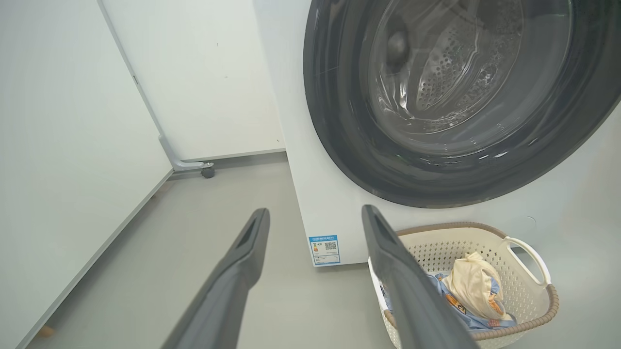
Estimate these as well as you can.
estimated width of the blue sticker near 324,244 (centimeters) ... 6.3
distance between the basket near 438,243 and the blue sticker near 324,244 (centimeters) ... 25.6
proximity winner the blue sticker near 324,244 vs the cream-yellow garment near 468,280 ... cream-yellow garment
